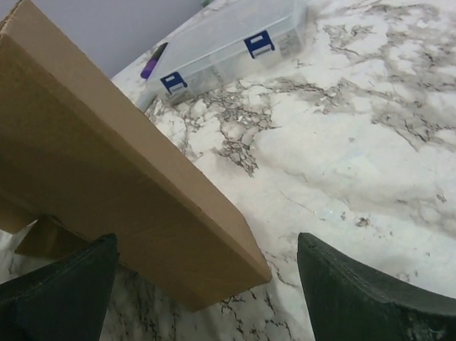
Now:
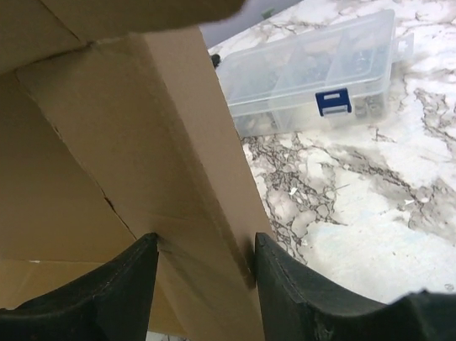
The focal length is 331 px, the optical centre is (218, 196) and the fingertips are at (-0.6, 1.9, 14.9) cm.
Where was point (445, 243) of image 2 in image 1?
[348, 115]
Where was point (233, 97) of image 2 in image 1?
[182, 62]
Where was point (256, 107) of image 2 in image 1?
[200, 64]
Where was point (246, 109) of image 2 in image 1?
[192, 68]
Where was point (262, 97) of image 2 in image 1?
[204, 54]
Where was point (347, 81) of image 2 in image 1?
[267, 25]
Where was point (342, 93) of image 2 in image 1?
[263, 35]
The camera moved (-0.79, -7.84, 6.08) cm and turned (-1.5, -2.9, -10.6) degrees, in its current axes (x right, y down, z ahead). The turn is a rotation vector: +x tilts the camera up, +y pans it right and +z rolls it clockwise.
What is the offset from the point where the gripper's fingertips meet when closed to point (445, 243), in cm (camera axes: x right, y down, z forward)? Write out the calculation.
Same point in image 1: (348, 115)
Lens distortion: small
Without the rotation = (348, 115) rotated by (1.5, 2.9, 10.6) degrees = (382, 132)
Shift in y = 132 - 243 = -111 px
Pixels from centre = 132 - 196 = -64 px
Depth = (focal length * move down - pixels from centre * move ahead) / shift = (331 * (-7.84) - (-64) * 6.08) / (-111) = (-2595.04 - (-389.12)) / (-111) = -2205.92 / (-111) = 19.9 cm
Right of the camera: about 13.8 cm
Down from the camera: about 2.9 cm
Offset = (right, down, depth) - fingertips = (13.8, 2.9, 19.9) - (-0.6, 1.9, 14.9) = (14.4, 1.0, 5.0) cm
Would the fingertips close on that exact spot? no
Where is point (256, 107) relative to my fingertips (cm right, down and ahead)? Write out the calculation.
Same point in image 1: (200, 64)
Lens distortion: small
Without the rotation = (200, 64) rotated by (1.5, 2.9, 10.6) degrees = (242, 54)
Shift in y = 54 - 107 = -53 px
Pixels from centre = 54 - 196 = -142 px
Depth = (focal length * move down - pixels from centre * move ahead) / shift = (331 * (-7.84) - (-142) * 6.08) / (-53) = (-2595.04 - (-863.36)) / (-53) = -1731.68 / (-53) = 32.7 cm
Right of the camera = (x - centre x) * depth / focal length = (256 - 218) * 32.7 / 331 = 3.8 cm
Down from the camera = (y - centre y) * depth / focal length = (107 - 196) * 32.7 / 331 = -8.8 cm
Offset = (right, down, depth) - fingertips = (3.8, -8.8, 32.7) - (-0.6, 1.9, 14.9) = (4.4, -10.7, 17.8) cm
Would the fingertips close on that exact spot? no
